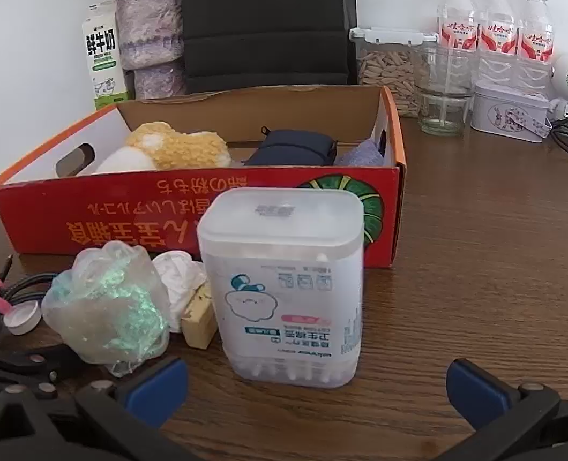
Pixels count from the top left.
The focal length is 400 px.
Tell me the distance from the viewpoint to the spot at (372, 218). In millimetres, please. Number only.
229
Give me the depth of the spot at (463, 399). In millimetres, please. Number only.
107
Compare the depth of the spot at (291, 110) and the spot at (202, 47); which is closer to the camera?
spot at (291, 110)
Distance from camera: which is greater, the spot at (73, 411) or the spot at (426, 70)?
spot at (426, 70)
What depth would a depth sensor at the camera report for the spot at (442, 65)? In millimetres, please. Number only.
465
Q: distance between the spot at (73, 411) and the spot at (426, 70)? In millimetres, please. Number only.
530
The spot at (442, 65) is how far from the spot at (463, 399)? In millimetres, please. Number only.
474
